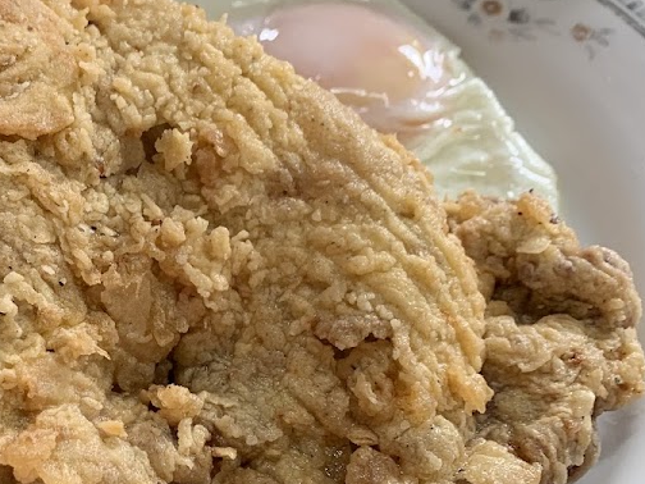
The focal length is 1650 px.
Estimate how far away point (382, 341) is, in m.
0.246
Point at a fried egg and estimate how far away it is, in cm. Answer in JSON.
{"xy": [324, 35], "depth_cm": 33.0}
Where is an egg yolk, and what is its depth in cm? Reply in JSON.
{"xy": [360, 60], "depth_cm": 32.6}
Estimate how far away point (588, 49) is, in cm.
31.8
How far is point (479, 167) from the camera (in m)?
0.315
